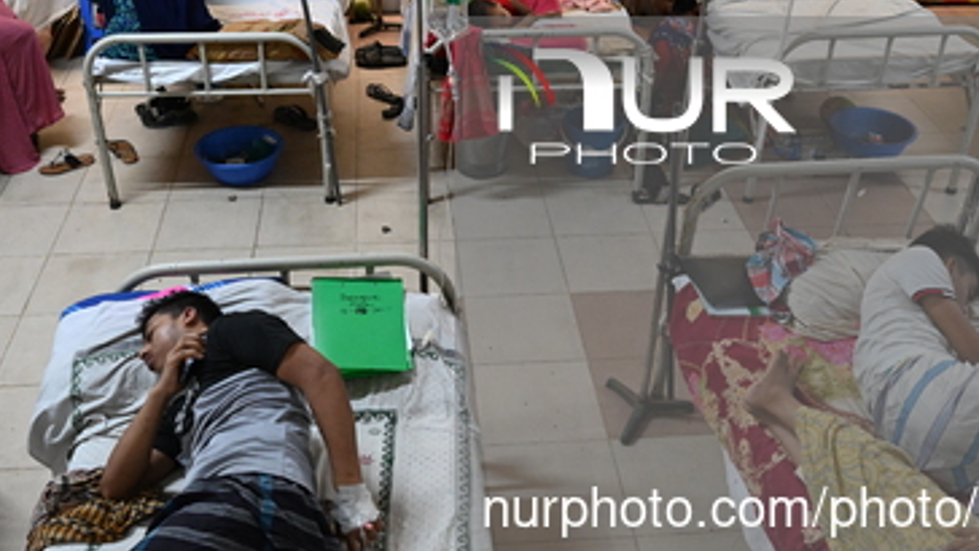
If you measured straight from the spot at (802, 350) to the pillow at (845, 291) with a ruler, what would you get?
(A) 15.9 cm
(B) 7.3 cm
A
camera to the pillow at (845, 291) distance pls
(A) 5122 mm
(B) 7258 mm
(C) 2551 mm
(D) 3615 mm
C
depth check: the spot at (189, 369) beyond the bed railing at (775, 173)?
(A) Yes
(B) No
A
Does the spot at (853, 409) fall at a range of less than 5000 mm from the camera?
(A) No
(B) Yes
B
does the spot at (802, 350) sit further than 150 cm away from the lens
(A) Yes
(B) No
A
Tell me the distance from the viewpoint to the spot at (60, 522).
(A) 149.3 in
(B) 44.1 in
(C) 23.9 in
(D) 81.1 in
A
